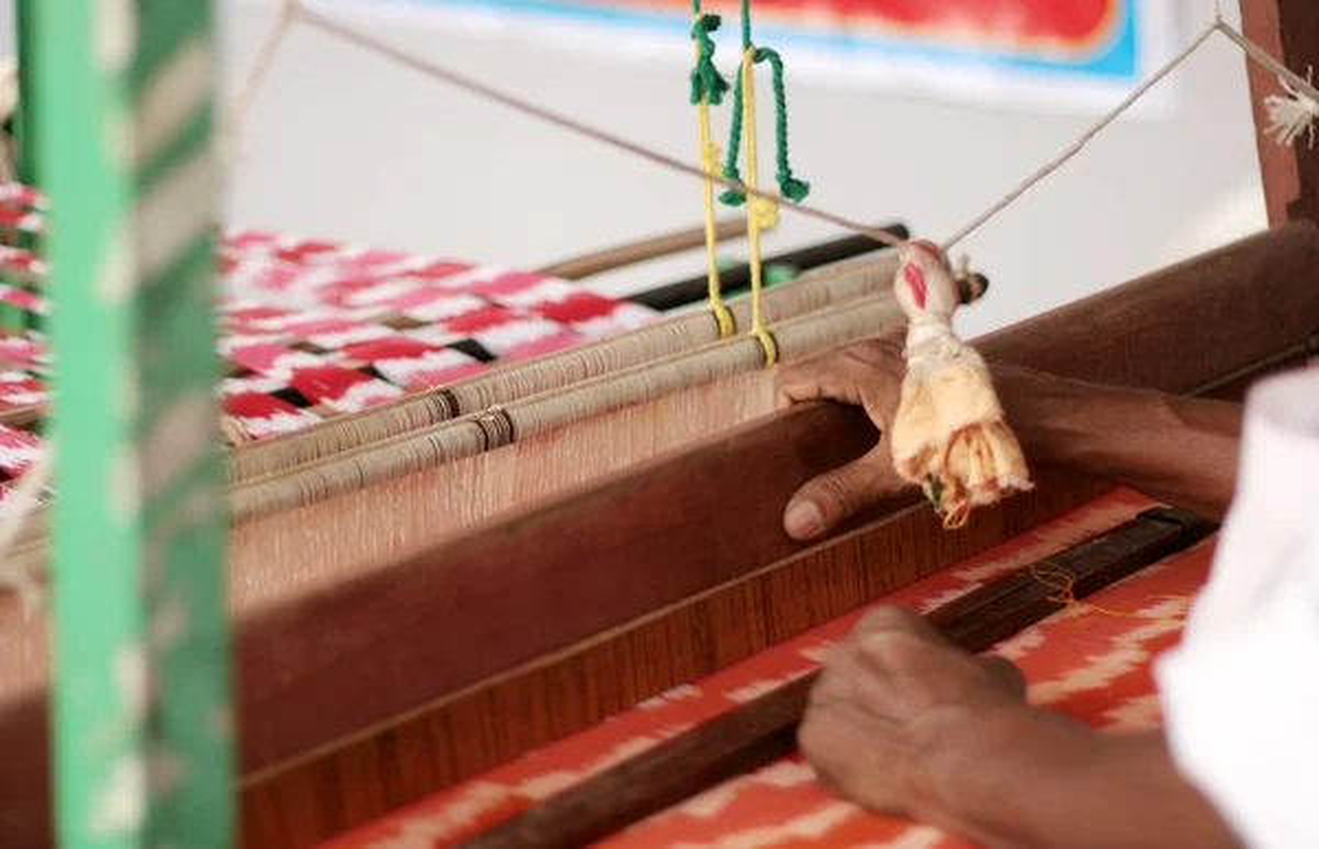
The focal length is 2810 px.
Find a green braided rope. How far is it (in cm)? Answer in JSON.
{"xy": [779, 126], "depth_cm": 184.6}
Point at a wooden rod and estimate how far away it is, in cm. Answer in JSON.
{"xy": [744, 269], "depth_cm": 218.5}
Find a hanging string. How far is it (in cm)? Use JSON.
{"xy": [585, 128], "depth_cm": 148.9}
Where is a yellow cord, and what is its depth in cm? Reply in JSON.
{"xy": [757, 207], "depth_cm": 183.8}
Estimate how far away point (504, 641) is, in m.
1.482
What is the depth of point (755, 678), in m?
1.579
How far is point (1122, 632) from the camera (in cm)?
160.2
